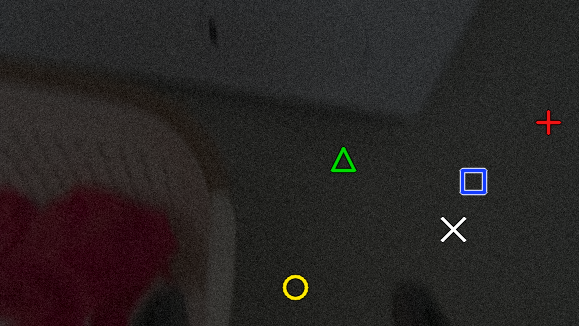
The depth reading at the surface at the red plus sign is 402 millimetres.
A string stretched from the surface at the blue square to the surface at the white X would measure 41 millimetres.
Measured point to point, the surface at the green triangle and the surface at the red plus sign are 163 millimetres apart.
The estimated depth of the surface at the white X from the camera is 357 millimetres.
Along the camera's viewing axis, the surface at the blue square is 375 millimetres out.
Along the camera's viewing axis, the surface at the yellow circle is 334 millimetres out.
